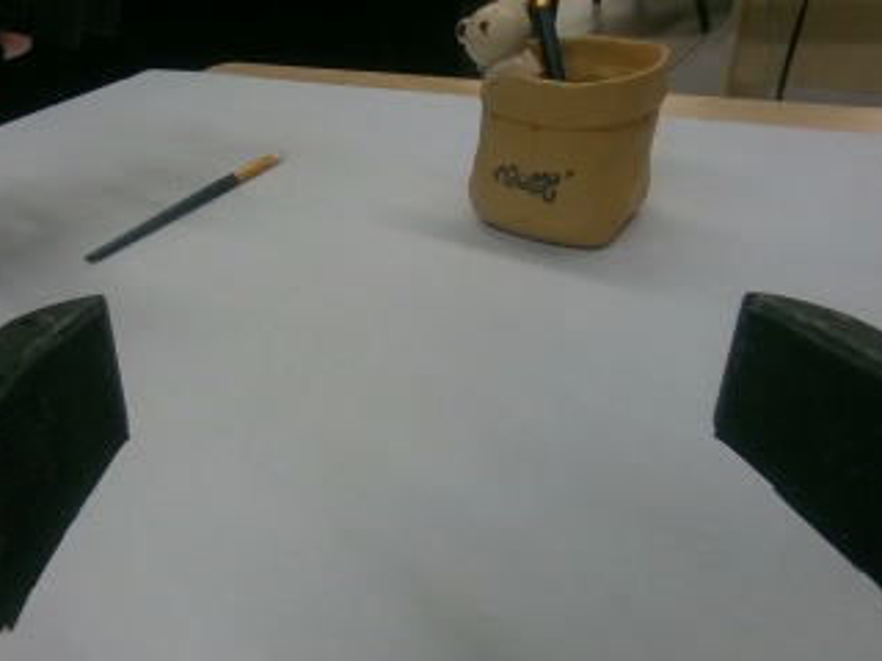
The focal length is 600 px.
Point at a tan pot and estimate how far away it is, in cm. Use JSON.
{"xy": [558, 185], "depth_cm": 26.4}
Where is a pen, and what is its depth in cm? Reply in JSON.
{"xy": [265, 161], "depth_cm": 40.8}
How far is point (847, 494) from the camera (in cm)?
7.0
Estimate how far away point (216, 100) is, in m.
0.569
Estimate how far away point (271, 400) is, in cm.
22.9
